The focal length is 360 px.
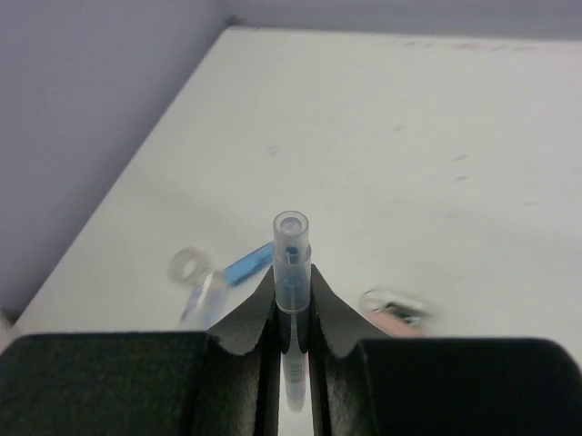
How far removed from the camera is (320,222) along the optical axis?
449 millimetres

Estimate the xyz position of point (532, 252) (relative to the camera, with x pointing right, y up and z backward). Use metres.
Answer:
(0.226, -0.027, -0.341)

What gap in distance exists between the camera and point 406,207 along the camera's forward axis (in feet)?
1.352

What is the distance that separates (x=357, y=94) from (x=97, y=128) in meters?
0.506

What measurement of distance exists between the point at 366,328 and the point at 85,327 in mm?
565

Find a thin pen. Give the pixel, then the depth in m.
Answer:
(291, 246), 0.096 m

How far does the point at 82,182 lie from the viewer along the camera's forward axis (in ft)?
2.263

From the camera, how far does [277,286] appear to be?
105mm

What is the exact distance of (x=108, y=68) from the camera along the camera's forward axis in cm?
68.0

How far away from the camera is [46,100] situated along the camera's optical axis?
609 millimetres

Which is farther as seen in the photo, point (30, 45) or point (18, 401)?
point (30, 45)

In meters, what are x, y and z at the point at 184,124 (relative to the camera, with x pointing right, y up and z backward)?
(-0.209, 0.181, -0.654)

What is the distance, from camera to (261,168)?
529mm

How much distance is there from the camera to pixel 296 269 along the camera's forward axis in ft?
0.330

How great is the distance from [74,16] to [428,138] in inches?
24.76

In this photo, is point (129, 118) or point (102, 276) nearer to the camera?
point (102, 276)

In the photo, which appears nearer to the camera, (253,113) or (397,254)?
(397,254)

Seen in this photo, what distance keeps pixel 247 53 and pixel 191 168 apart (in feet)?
0.868
